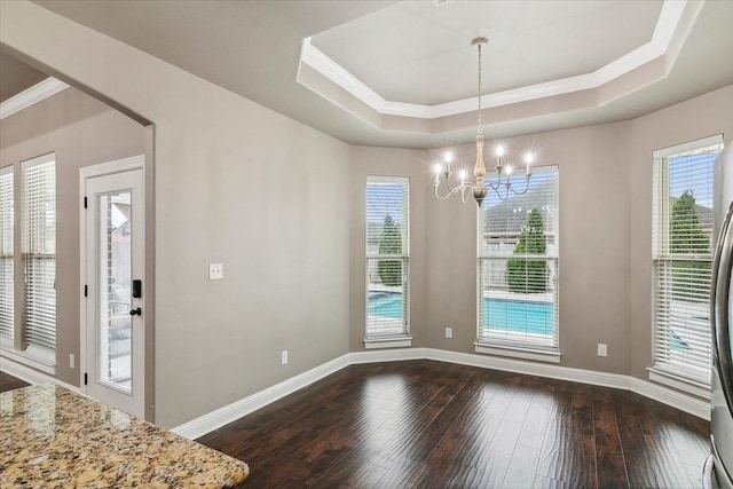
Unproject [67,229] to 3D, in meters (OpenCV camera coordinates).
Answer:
(-2.80, -0.14, 3.54)

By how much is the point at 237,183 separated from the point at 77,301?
1872 millimetres

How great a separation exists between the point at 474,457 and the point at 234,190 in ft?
8.83

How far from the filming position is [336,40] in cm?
288

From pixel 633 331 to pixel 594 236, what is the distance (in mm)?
1009

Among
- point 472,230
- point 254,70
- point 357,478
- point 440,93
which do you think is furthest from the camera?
point 472,230

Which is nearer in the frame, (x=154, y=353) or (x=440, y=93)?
(x=154, y=353)

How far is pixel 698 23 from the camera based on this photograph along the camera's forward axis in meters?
2.15

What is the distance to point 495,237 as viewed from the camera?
4.48 meters

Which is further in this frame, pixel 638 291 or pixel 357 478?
pixel 638 291

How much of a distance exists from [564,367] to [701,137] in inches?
98.3

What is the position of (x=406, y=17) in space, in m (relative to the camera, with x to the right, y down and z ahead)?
(0.27, -1.54, 2.57)

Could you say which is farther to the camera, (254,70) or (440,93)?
(440,93)

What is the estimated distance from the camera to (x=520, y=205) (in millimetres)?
4320

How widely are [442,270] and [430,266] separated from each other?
0.17 metres

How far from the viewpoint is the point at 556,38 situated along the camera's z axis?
2818mm

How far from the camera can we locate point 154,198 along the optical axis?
8.52 feet

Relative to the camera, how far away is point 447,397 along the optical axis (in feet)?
11.7

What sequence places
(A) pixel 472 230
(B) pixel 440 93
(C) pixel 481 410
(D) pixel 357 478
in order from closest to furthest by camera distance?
1. (D) pixel 357 478
2. (C) pixel 481 410
3. (B) pixel 440 93
4. (A) pixel 472 230

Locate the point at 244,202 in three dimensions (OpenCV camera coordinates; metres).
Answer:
(-1.05, -0.36, 3.24)

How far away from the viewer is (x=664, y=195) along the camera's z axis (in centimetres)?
353

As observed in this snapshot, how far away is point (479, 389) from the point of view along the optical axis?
375 centimetres

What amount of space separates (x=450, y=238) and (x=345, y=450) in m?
2.85
